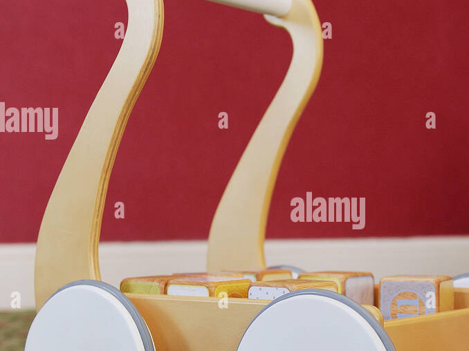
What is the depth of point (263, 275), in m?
1.266
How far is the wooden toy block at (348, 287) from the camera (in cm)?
118.5
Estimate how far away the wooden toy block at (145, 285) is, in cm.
117.0
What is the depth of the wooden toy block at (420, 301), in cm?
116.1
